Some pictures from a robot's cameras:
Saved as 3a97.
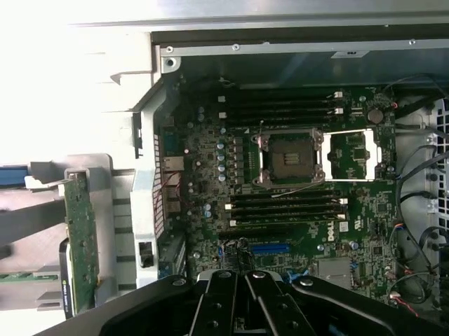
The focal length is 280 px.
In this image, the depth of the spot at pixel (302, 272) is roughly 36.3 cm.
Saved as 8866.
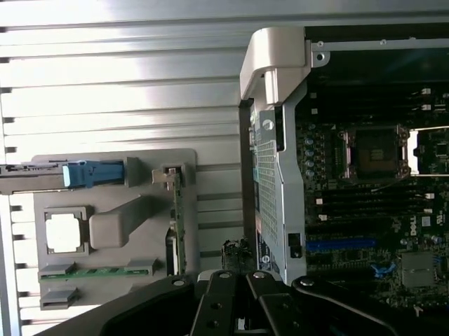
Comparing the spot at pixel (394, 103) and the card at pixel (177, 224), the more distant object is the spot at pixel (394, 103).
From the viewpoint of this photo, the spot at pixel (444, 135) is 36.7 cm away.
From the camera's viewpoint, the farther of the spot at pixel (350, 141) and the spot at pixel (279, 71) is the spot at pixel (350, 141).
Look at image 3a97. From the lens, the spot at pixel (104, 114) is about 37.2 cm away.
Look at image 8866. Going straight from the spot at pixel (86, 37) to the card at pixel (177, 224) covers 28.3 cm.
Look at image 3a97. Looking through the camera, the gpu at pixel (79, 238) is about 30.9 cm away.
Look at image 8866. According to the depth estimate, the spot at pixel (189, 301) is 9.8 cm from the camera.
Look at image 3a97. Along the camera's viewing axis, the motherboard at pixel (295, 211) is 36.1 cm out.
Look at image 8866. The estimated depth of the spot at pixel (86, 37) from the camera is 36.8 cm.
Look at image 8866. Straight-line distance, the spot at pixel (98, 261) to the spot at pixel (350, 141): 37.3 cm.
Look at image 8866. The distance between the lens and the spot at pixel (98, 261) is 37.1 cm.
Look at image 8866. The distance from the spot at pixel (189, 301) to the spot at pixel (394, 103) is 37.7 cm.
